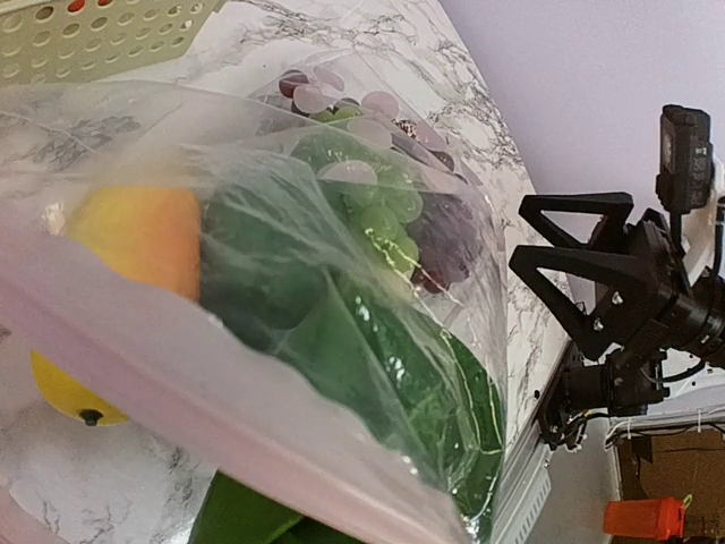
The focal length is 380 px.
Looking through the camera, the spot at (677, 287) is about 6.3 inches away.
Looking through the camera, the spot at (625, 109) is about 18.5 inches away.
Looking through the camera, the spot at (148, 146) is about 7.3 inches away.
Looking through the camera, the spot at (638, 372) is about 15.2 inches away.
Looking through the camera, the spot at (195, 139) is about 7.9 inches away.
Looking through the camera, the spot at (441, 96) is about 17.2 inches away.
